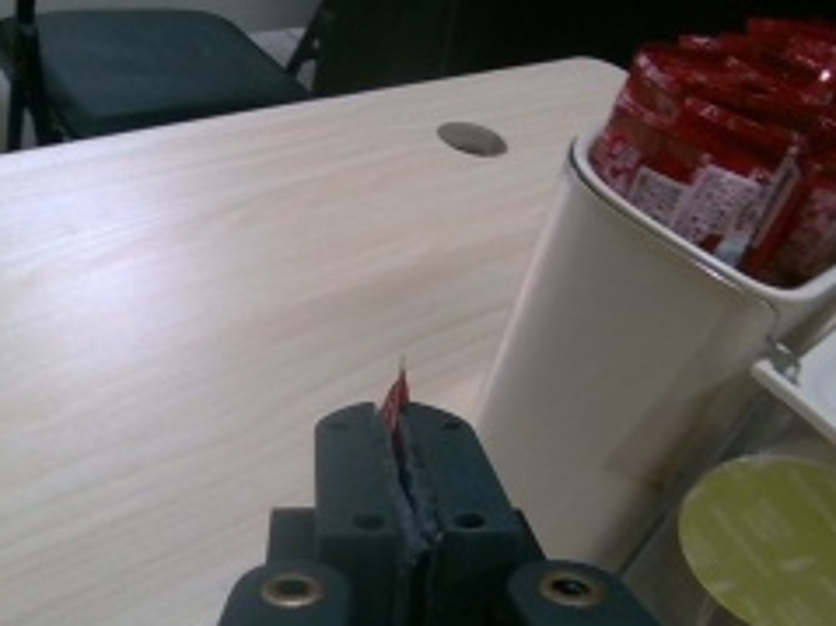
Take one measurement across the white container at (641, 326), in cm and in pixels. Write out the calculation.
Real span ≈ 6.5 cm
Edges: (567, 176), (763, 355)
Span in pixels = √((763 − 567)² + (355 − 176)²) = 265 px
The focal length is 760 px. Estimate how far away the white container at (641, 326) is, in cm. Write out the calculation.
Distance from the camera = focal length × real span / span in pixels = 760 × 6.5 / 265 = 18.6 cm
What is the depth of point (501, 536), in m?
0.08
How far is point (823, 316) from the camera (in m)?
0.19
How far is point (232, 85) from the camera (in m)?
1.07
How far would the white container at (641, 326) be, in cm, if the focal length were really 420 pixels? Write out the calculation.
Distance from the camera = focal length × real span / span in pixels = 420 × 6.5 / 265 = 10.3 cm
